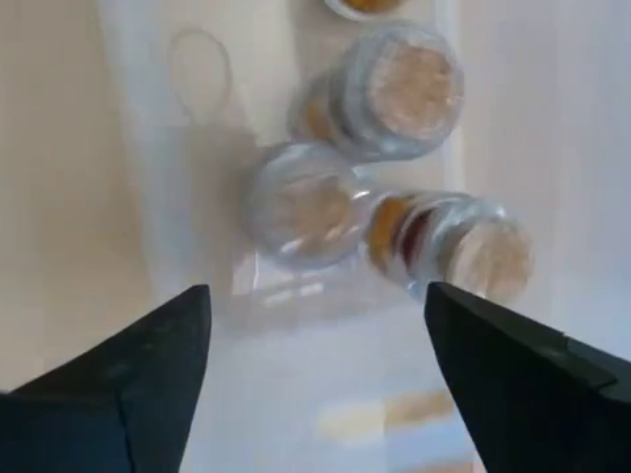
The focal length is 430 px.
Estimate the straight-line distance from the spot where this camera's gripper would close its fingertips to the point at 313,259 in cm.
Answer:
1.7

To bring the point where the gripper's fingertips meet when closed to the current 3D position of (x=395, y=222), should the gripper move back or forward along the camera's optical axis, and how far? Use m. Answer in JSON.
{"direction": "forward", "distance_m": 0.053}

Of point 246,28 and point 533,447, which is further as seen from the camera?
point 246,28

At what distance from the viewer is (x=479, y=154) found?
20.3 centimetres

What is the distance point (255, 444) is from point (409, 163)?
0.14 meters

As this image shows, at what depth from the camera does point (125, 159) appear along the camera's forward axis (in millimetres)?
160

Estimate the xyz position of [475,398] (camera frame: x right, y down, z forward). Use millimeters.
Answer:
(31, 32, 86)

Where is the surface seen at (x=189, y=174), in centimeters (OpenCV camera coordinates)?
(-5.1, -2.5, 16.8)

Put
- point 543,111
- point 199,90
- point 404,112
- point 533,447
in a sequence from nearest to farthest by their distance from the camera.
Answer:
point 533,447 → point 404,112 → point 199,90 → point 543,111

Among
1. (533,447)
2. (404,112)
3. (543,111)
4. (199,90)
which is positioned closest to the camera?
(533,447)

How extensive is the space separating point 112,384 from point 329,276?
0.14 m

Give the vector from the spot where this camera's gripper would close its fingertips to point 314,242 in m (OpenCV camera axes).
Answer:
(0.000, -0.017, 0.011)

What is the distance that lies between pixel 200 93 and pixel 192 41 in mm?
20

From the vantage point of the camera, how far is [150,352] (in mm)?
66

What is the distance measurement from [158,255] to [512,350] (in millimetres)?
134

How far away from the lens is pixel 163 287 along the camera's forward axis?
0.558 feet

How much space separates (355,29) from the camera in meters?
0.18

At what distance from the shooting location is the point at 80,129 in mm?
154

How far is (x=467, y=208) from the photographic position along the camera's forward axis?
143 millimetres

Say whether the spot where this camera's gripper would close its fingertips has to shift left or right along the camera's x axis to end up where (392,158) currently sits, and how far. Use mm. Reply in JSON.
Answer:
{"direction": "right", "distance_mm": 23}

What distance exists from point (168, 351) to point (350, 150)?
94 mm

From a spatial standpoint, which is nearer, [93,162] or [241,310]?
[93,162]

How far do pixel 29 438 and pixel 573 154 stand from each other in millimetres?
246

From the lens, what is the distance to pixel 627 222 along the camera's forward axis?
23.5cm

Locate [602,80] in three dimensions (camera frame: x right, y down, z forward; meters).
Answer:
(0.139, -0.076, 0.220)

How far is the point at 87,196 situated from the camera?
0.16 meters

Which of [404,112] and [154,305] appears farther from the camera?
[154,305]
